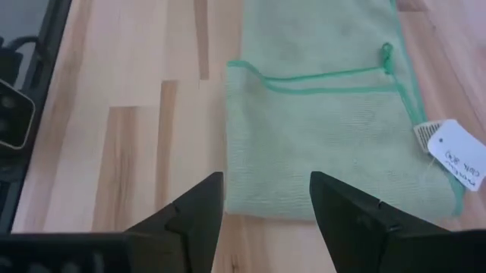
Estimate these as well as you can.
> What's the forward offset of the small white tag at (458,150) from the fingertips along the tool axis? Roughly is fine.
8 centimeters.
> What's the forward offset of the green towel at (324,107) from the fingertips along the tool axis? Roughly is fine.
13 centimeters.
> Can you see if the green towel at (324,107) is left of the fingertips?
No.
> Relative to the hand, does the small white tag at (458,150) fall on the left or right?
Right.
